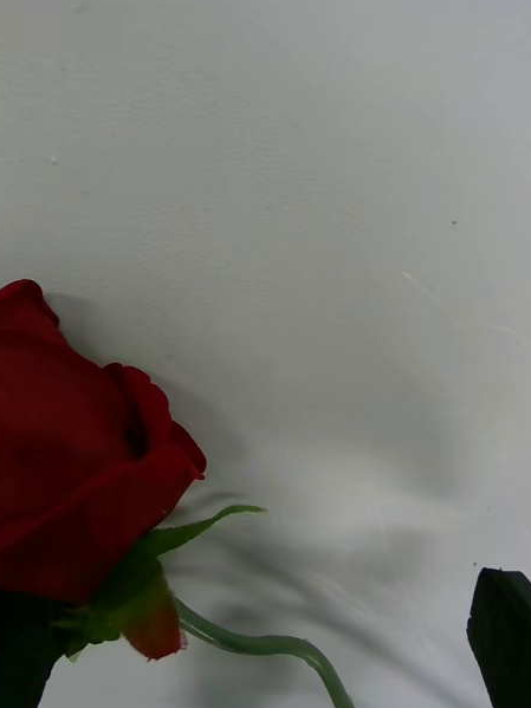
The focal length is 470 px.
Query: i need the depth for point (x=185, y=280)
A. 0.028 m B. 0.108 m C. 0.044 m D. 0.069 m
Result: B. 0.108 m
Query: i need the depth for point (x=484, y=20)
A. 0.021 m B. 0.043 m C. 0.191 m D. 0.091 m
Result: D. 0.091 m
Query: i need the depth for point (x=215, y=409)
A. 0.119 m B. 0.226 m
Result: A. 0.119 m
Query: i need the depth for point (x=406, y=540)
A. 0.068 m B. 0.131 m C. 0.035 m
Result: B. 0.131 m
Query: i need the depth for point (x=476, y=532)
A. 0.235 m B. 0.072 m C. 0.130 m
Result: C. 0.130 m
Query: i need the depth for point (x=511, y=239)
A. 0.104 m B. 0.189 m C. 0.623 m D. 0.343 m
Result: A. 0.104 m
